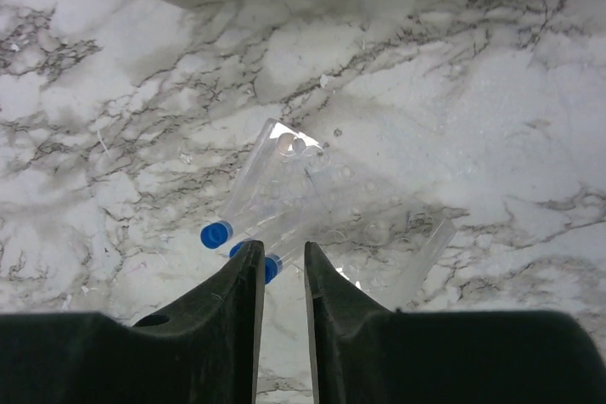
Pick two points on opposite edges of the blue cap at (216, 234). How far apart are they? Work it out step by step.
Real size: about 1.7 cm
Endpoints: (202, 241), (231, 227)
Apparent size = sqrt((231 - 202)^2 + (241 - 227)^2) = 32 px
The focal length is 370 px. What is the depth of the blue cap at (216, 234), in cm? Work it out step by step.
Depth = focal length * real size / apparent size = 370 * 1.7 / 32 = 19.7 cm
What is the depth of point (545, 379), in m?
0.03
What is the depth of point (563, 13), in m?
0.21
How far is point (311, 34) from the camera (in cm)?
25.3
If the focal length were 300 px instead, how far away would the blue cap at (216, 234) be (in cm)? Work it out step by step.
Depth = focal length * real size / apparent size = 300 * 1.7 / 32 = 15.9 cm
